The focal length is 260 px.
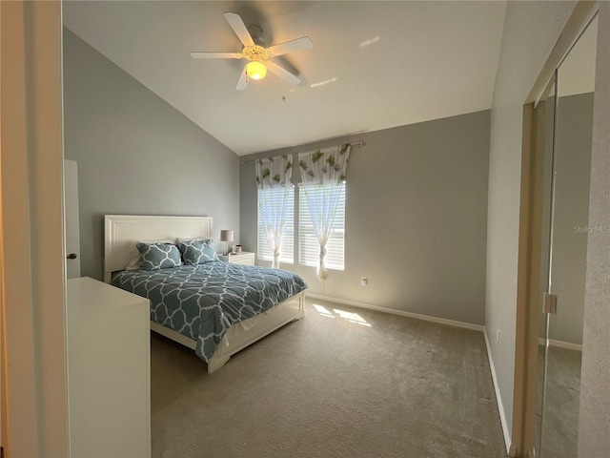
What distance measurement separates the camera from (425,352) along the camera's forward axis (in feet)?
8.46

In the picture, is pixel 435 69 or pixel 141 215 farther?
pixel 141 215

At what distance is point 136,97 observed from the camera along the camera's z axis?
3.56 metres

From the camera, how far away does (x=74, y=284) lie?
55.4 inches

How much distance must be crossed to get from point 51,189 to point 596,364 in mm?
1246

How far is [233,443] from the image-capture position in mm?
1540

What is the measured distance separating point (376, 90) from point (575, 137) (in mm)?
2254

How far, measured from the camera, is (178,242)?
3932 mm

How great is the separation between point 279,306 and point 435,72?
2952 millimetres

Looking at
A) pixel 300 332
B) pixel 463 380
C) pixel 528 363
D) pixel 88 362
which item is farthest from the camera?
pixel 300 332

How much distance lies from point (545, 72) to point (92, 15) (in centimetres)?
390

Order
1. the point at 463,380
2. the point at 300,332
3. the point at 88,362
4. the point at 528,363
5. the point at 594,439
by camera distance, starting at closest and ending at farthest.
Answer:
the point at 594,439 → the point at 88,362 → the point at 528,363 → the point at 463,380 → the point at 300,332

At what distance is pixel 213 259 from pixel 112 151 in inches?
76.1

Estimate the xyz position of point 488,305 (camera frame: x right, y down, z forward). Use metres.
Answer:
(1.93, 0.81, 2.72)

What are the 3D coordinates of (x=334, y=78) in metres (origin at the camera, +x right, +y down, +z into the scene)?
(0.32, -1.65, 2.85)

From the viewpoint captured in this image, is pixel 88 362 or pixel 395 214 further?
pixel 395 214

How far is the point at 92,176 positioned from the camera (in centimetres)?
321

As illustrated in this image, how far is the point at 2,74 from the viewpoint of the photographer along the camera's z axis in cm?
43

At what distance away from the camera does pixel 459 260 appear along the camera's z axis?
3.15 metres

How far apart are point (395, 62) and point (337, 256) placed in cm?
259

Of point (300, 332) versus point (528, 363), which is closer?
point (528, 363)

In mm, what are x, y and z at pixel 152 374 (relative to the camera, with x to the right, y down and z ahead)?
(-1276, 1220, 2174)

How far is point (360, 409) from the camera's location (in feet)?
5.94
